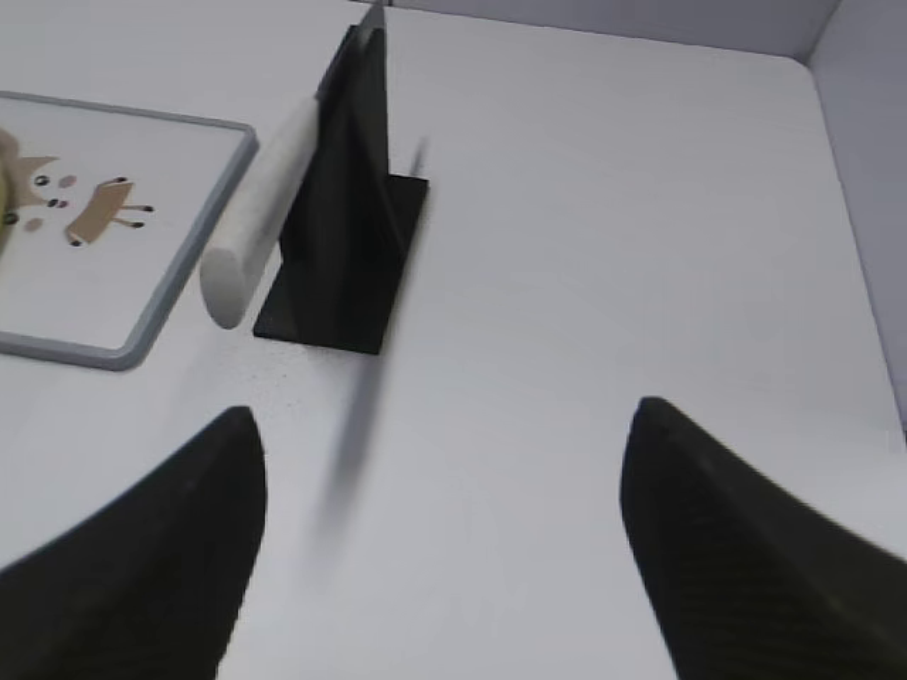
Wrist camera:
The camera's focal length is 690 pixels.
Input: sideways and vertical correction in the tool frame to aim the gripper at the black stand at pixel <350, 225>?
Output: left 5.3 cm, down 4.9 cm
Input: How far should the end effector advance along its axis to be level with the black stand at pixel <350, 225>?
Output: 29.6 cm
